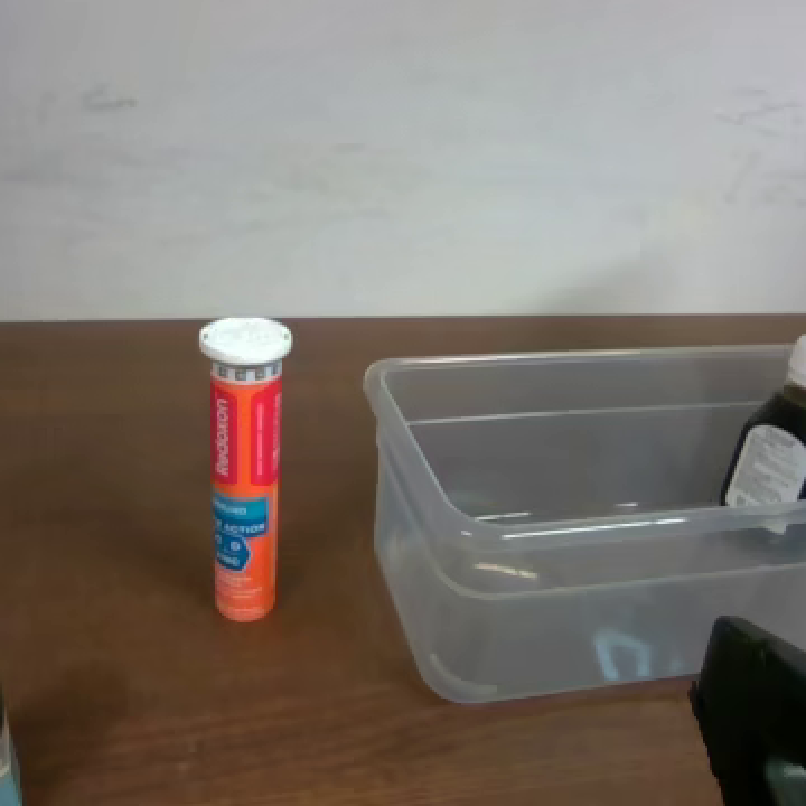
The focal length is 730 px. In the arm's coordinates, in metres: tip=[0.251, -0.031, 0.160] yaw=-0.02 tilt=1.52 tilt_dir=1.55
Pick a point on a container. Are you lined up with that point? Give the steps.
Container: pixel (569, 558)
Going straight down, the gripper lands: below the image
Error right in the image: about 0.084 m
Error up in the image: about 0.133 m
Image right, in the arm's axes = (cos(yaw), sin(yaw)) = (cos(-0.02), sin(-0.02)) = (1.000, -0.020)
Image up, in the arm's axes = (-sin(yaw), cos(yaw)) = (0.020, 1.000)
Move = error right * image right + error up * image up = 0.084 * (1.000, -0.020) + 0.133 * (0.020, 1.000) = (0.087, 0.131) m
New position = tip + move = (0.251, -0.031) + (0.087, 0.131) = (0.338, 0.100) m
Distance to move = sqrt(0.087^2 + 0.131^2) = 0.157 m
Lined up (within 0.02 m)? 0.157 >= 0.02, so no
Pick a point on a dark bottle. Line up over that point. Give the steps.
Dark bottle: pixel (789, 457)
Going straight down, the gripper lands: below the image
Error right in the image: about 0.231 m
Error up in the image: about 0.243 m
Image right, in the arm's axes = (cos(yaw), sin(yaw)) = (cos(-0.02), sin(-0.02)) = (1.000, -0.020)
Image up, in the arm's axes = (-sin(yaw), cos(yaw)) = (0.020, 1.000)
Move = error right * image right + error up * image up = 0.231 * (1.000, -0.020) + 0.243 * (0.020, 1.000) = (0.236, 0.238) m
New position = tip + move = (0.251, -0.031) + (0.236, 0.238) = (0.487, 0.207) m
Distance to move = sqrt(0.236^2 + 0.238^2) = 0.335 m
Lined up to begin with (within 0.02 m)? 0.335 >= 0.02, so no
